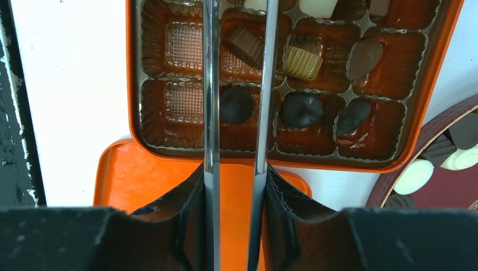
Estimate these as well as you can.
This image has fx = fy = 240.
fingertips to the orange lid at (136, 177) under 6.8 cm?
No

